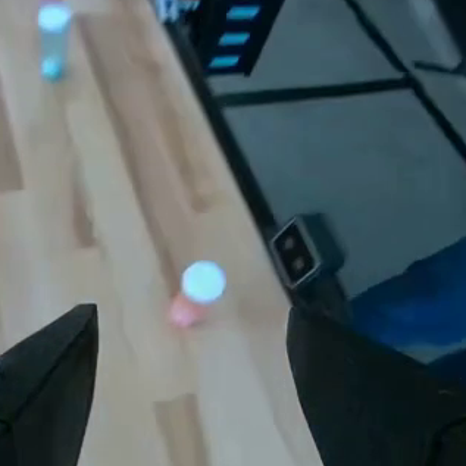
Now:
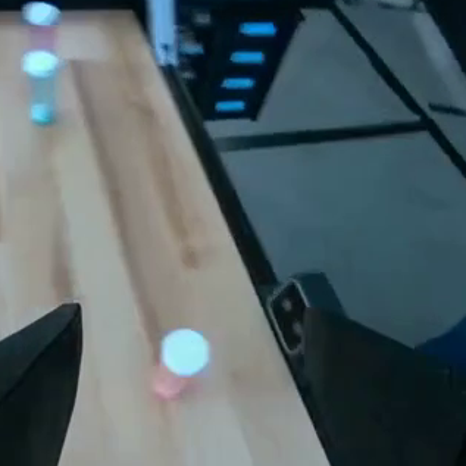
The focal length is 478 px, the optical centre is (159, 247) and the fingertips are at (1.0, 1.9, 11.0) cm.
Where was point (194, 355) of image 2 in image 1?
[213, 282]
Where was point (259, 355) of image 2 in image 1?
[263, 287]
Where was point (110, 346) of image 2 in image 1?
[130, 281]
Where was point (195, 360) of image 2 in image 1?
[214, 287]
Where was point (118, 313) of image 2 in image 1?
[136, 251]
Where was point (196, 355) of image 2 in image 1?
[214, 282]
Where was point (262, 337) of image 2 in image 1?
[266, 272]
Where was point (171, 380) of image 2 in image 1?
[187, 309]
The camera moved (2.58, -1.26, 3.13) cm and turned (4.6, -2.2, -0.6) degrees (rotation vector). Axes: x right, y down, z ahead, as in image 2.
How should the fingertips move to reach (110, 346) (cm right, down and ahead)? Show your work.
Match in image 1: (130, 281)
Lens distortion: small
Corrected for the turn = (130, 281) rotated by (-4.6, 2.2, 0.6) degrees = (148, 320)
Disparity in x = 148 - 110 = 38 px
Pixels from centre = 148 - 159 = -11 px
Depth = (focal length * move right - pixels from centre * move ahead) / disparity = (478 * 2.58 - (-11) * 3.13) / 38 = (1233.24 - (-34.43)) / 38 = 1267.67 / 38 = 33.4 cm
Right of the camera = (x - centre x) * depth / focal length = (110 - 159) * 33.4 / 478 = -3.4 cm
Down from the camera = (y - centre y) * depth / focal length = (346 - 247) * 33.4 / 478 = 6.9 cm
Offset = (right, down, depth) - fingertips = (-3.4, 6.9, 33.4) - (1.0, 1.9, 11.0) = (-4.4, 5.0, 22.4) cm
Between the fingers? no
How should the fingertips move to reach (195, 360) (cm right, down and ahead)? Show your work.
Match in image 1: (214, 287)
Lens distortion: small
Corrected for the turn = (214, 287) rotated by (-4.6, 2.2, 0.6) degrees = (233, 327)
Disparity in x = 233 - 195 = 38 px
Pixels from centre = 233 - 159 = 74 px
Depth = (focal length * move right - pixels from centre * move ahead) / disparity = (478 * 2.58 - 74 * 3.13) / 38 = (1233.24 - 231.62) / 38 = 1001.62 / 38 = 26.4 cm
Right of the camera = (x - centre x) * depth / focal length = (195 - 159) * 26.4 / 478 = 2.0 cm
Down from the camera = (y - centre y) * depth / focal length = (360 - 247) * 26.4 / 478 = 6.2 cm
Offset = (right, down, depth) - fingertips = (2.0, 6.2, 26.4) - (1.0, 1.9, 11.0) = (1.0, 4.3, 15.4) cm
Between the fingers? no
